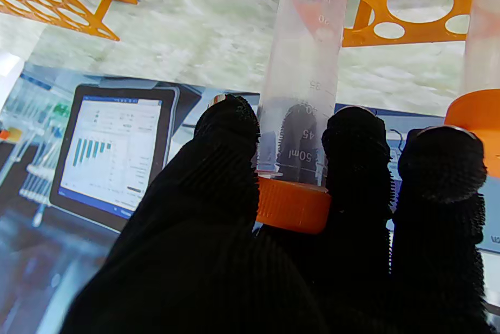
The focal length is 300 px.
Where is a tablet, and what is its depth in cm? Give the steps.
Location: (114, 147)
Endpoints: (96, 222), (129, 89)
Apparent size = √((129 - 96)² + (222 - 89)²) = 137 px
Actual size ≈ 37.2 cm
Distance from the camera = focal length × actual size / apparent size = 300 × 37.2 / 137 = 81.5 cm
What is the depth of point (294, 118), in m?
0.114
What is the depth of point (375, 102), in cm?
39.0
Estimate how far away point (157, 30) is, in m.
0.385
